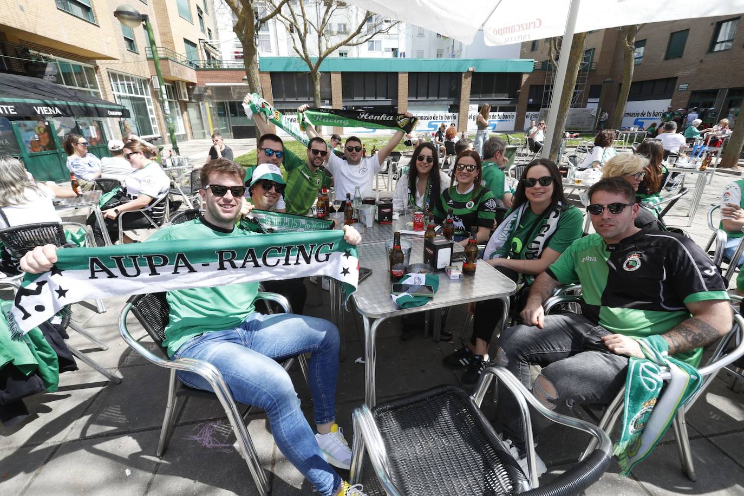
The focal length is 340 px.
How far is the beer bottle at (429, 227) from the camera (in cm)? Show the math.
Opposite edges: (428, 212), (428, 239)
True size ≈ 21.5 cm
Apparent size = 239 - 212 = 27 px
Depth = focal length · true size / apparent size = 340 · 21.5 / 27 = 270.7 cm
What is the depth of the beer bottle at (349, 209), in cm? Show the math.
Opposite edges: (348, 193), (348, 225)
True size ≈ 32.0 cm
Apparent size = 225 - 193 = 32 px
Depth = focal length · true size / apparent size = 340 · 32.0 / 32 = 340.0 cm
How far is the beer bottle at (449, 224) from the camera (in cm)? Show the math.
Opposite edges: (449, 208), (449, 240)
True size ≈ 28.4 cm
Apparent size = 240 - 208 = 32 px
Depth = focal length · true size / apparent size = 340 · 28.4 / 32 = 301.8 cm
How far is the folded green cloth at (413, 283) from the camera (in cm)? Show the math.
Opposite edges: (390, 293), (435, 293)
True size ≈ 25.9 cm
Apparent size = 435 - 390 = 45 px
Depth = focal length · true size / apparent size = 340 · 25.9 / 45 = 195.7 cm
